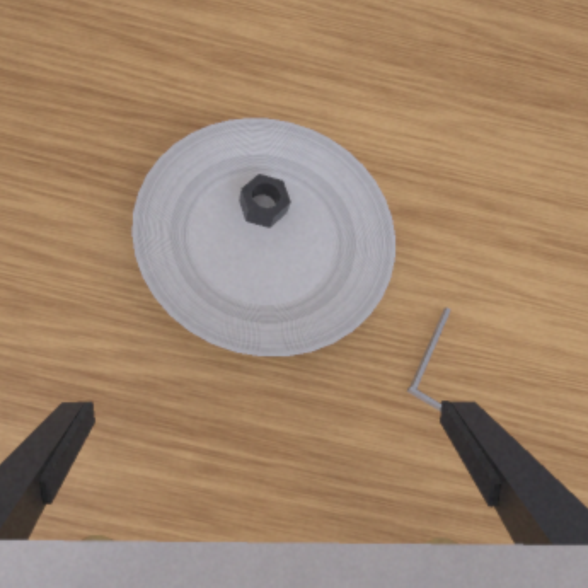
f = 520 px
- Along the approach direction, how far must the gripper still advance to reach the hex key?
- 224 mm.
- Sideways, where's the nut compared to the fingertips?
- Right: 3 mm.
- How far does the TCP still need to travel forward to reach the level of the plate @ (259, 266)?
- 252 mm.
